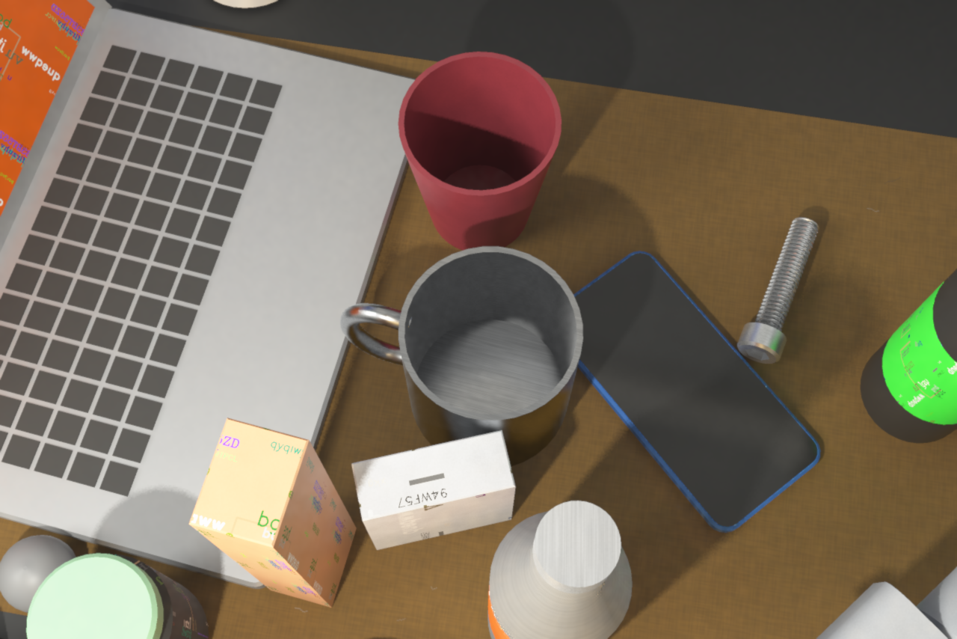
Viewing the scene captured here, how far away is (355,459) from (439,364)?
7.1cm

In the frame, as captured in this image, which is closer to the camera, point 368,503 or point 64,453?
point 368,503

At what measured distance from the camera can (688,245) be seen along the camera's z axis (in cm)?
70.5

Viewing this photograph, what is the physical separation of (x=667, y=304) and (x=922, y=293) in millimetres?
151

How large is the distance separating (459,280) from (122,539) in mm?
226

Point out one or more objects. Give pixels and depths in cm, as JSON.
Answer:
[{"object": "mug", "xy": [482, 348], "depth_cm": 67.8}, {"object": "phone", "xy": [688, 393], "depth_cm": 66.4}]

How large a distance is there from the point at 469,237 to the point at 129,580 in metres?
0.263

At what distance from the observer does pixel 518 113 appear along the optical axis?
0.662 meters

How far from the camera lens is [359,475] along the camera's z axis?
571 millimetres

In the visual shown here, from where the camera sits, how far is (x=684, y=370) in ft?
2.195

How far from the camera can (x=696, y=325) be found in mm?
679

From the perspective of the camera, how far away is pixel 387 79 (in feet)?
2.397

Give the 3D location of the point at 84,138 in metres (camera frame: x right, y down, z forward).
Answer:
(-0.237, -0.109, 0.715)

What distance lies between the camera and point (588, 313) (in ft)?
2.235

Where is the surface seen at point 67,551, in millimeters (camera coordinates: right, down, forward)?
(-213, 120, 617)

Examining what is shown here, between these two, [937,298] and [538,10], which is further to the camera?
[538,10]

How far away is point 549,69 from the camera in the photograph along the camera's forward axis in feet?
2.453
